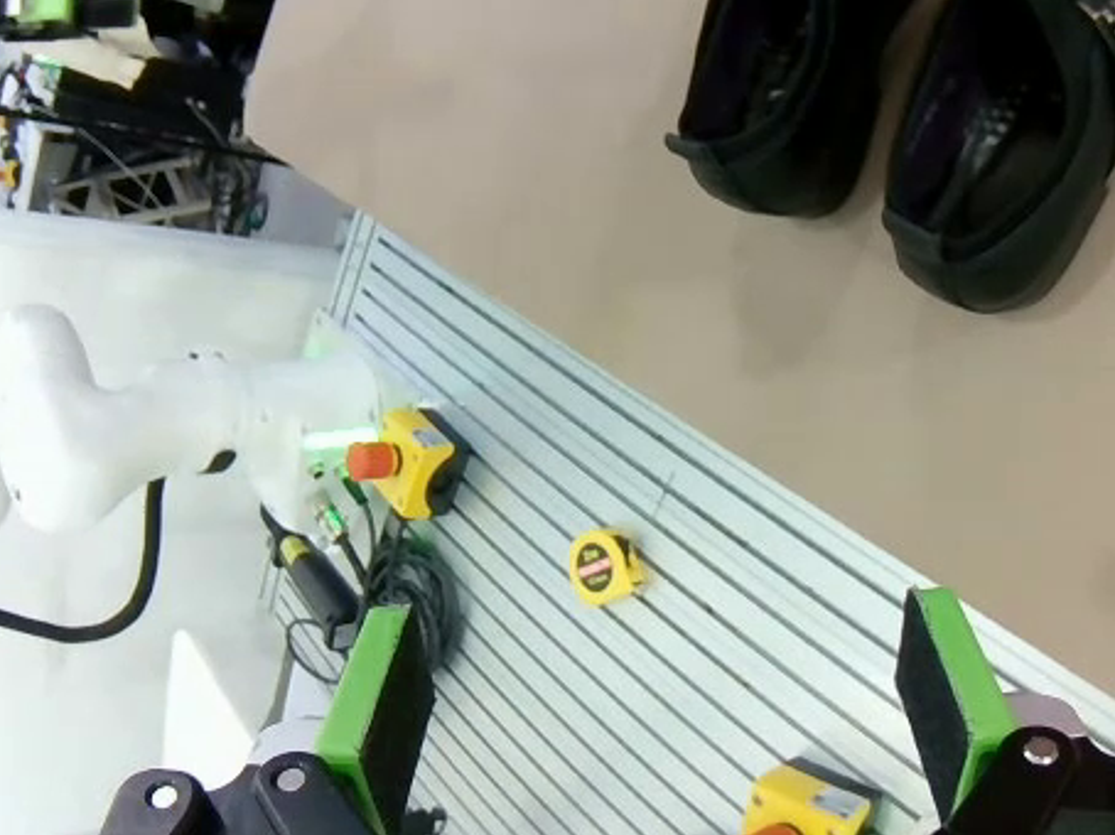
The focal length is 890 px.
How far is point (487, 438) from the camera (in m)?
0.806
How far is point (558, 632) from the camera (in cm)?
74.2
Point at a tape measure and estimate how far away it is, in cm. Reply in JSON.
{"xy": [607, 570], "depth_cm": 67.8}
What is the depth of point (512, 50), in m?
0.598
